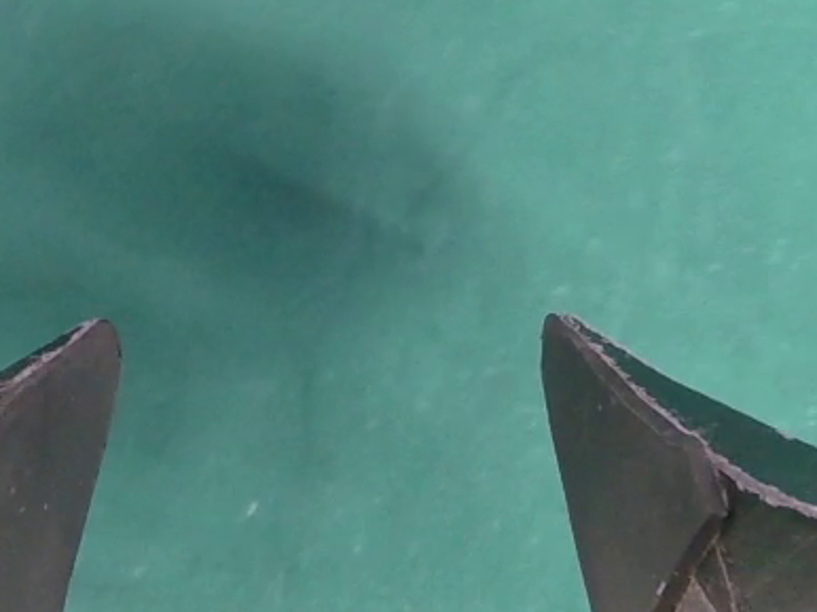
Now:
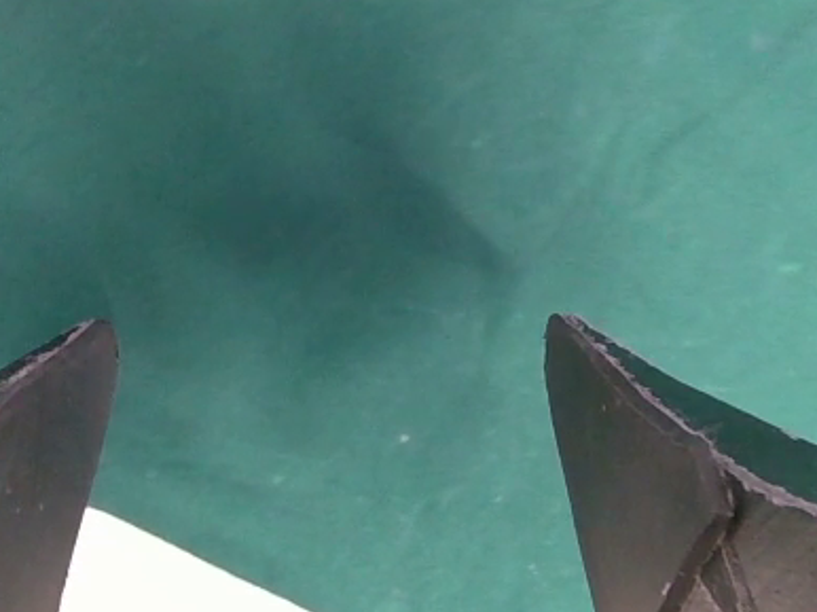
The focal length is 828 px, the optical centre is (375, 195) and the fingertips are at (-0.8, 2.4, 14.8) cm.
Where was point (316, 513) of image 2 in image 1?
[185, 598]
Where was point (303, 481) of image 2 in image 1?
[165, 570]
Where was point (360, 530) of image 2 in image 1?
[233, 603]
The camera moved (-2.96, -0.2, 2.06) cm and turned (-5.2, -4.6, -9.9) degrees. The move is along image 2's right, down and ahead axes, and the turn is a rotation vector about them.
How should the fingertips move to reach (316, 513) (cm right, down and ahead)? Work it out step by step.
In image 1: (185, 598)
Lens distortion: small
Without the rotation = (185, 598) rotated by (5.2, 4.6, 9.9) degrees = (203, 473)
Parallax in x = 203 − 316 = -113 px
Pixels from centre = 203 − 375 = -172 px
Depth = (focal length × move right − pixels from centre × move ahead) ÷ parallax = (828 × (-2.96) − (-172) × 2.06) ÷ (-113) = (-2450.88 − (-354.32)) ÷ (-113) = -2096.56 ÷ (-113) = 18.6 cm
Right of the camera = (x − centre x) × depth ÷ focal length = (316 − 375) × 18.6 ÷ 828 = -1.3 cm
Down from the camera = (y − centre y) × depth ÷ focal length = (513 − 195) × 18.6 ÷ 828 = 7.1 cm
From the fingertips = (right, down, depth) − fingertips = (-1.3, 7.1, 18.6) − (-0.8, 2.4, 14.8) = (-0.5, 4.7, 3.8) cm
Between the fingers? no
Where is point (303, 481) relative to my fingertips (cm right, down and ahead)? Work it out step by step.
In image 1: (165, 570)
Lens distortion: small
Without the rotation = (165, 570) rotated by (5.2, 4.6, 9.9) degrees = (189, 444)
Parallax in x = 189 − 303 = -114 px
Pixels from centre = 189 − 375 = -186 px
Depth = (focal length × move right − pixels from centre × move ahead) ÷ parallax = (828 × (-2.96) − (-186) × 2.06) ÷ (-114) = (-2450.88 − (-383.16)) ÷ (-114) = -2067.72 ÷ (-114) = 18.1 cm
Right of the camera = (x − centre x) × depth ÷ focal length = (303 − 375) × 18.1 ÷ 828 = -1.6 cm
Down from the camera = (y − centre y) × depth ÷ focal length = (481 − 195) × 18.1 ÷ 828 = 6.3 cm
From the fingertips = (right, down, depth) − fingertips = (-1.6, 6.3, 18.1) − (-0.8, 2.4, 14.8) = (-0.8, 3.9, 3.3) cm
Between the fingers? no
